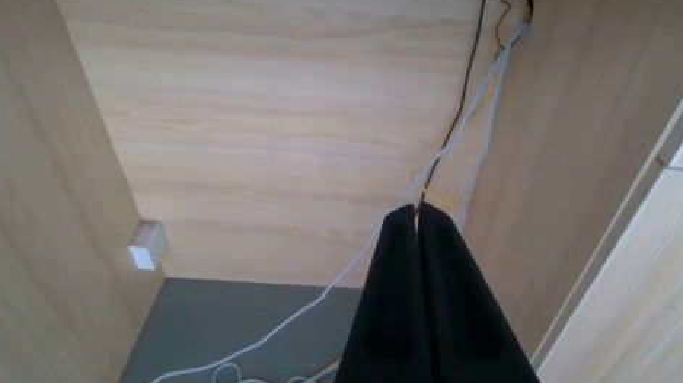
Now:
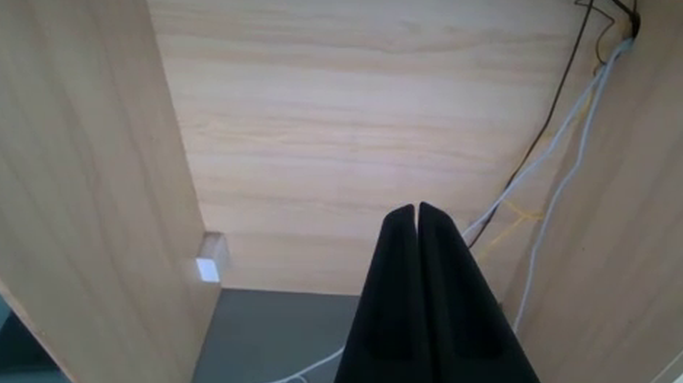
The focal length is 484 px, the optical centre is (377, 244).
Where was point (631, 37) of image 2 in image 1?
[527, 21]
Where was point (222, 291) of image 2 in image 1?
[165, 280]
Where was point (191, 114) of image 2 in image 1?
[112, 101]
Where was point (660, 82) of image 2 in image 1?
[543, 63]
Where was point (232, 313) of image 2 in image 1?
[173, 303]
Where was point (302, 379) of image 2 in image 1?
[234, 366]
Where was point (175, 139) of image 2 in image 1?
[96, 126]
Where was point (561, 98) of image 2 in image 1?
[471, 83]
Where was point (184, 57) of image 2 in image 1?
[96, 44]
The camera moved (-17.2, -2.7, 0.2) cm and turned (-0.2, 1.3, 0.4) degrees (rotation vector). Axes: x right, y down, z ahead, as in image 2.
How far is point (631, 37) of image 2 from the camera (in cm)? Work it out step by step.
Same point in image 1: (527, 21)
Lens distortion: small
With the camera's turn undone = (527, 21) rotated by (0.2, -1.3, -0.4) degrees = (514, 19)
Disparity in x = 514 - 631 = -117 px
Pixels from centre = 514 - 377 = 137 px
Depth = (focal length * move right - pixels from centre * move ahead) / disparity = (484 * (-17.2) - 137 * 0.2) / (-117) = (-8324.8 - 27.4) / (-117) = -8352.2 / (-117) = 71.4 cm
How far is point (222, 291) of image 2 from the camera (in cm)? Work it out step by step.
Same point in image 1: (165, 280)
Lens distortion: small
With the camera's turn undone = (165, 280) rotated by (0.2, -1.3, -0.4) degrees = (152, 280)
Disparity in x = 152 - 222 = -70 px
Pixels from centre = 152 - 377 = -225 px
Depth = (focal length * move right - pixels from centre * move ahead) / disparity = (484 * (-17.2) - (-225) * 0.2) / (-70) = (-8324.8 - (-45)) / (-70) = -8279.8 / (-70) = 118.3 cm
